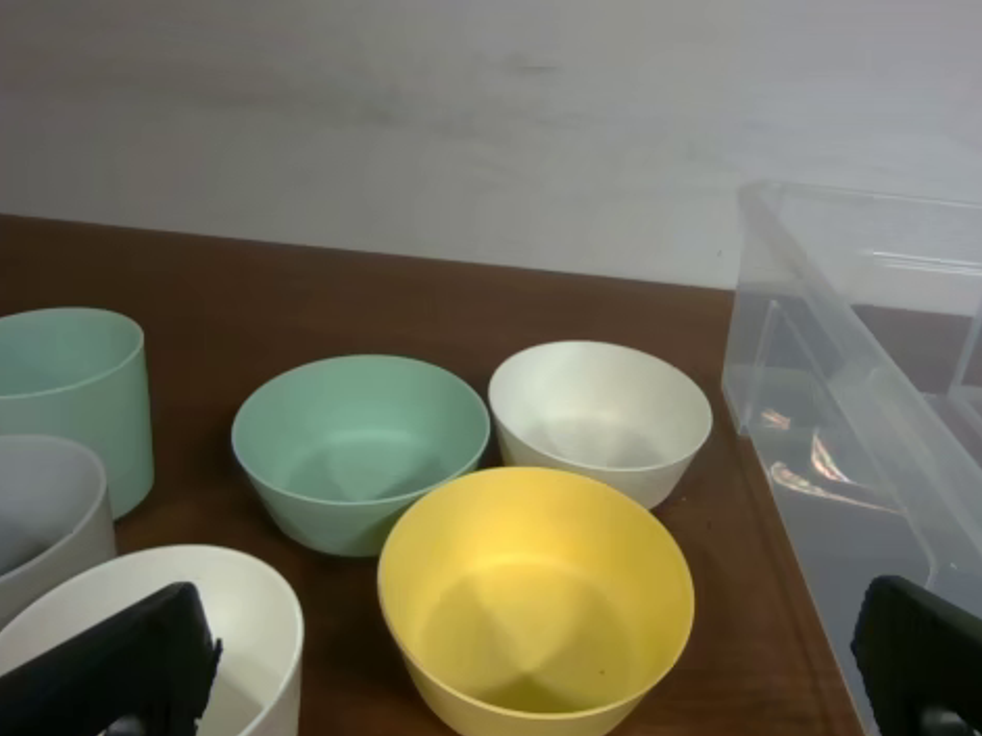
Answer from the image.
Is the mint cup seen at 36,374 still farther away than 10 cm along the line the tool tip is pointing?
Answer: Yes.
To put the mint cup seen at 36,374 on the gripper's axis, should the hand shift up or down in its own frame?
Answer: Down.
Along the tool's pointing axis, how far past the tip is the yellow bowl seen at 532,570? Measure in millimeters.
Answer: 167 mm.
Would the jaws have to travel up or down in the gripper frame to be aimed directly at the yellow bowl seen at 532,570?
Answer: Down.
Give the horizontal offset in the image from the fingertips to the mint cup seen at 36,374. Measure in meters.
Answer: Left by 0.236 m.
